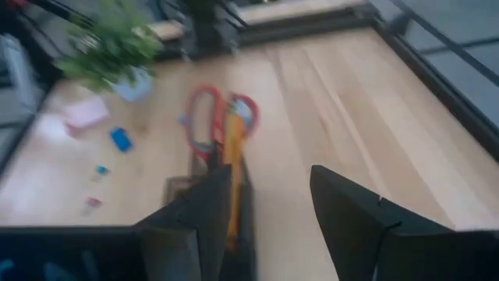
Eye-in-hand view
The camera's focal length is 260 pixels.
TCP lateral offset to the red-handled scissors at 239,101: left: 1.9 centimetres
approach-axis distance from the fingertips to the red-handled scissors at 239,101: 14.7 centimetres
